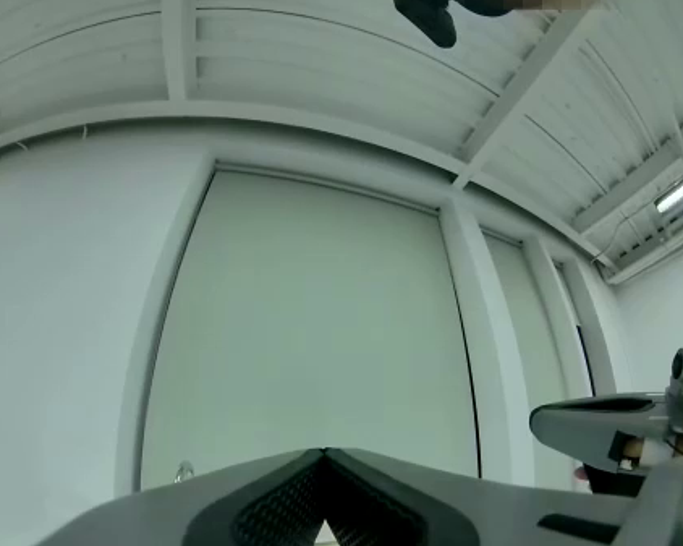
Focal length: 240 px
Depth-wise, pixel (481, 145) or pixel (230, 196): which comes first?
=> Pixel (230, 196).
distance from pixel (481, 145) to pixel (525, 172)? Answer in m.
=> 0.62 metres.
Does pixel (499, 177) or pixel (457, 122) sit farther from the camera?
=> Pixel (499, 177).
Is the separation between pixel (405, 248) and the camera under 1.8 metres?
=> Yes.
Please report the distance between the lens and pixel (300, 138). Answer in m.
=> 1.43 metres.
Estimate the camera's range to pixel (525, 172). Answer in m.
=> 1.72 metres.
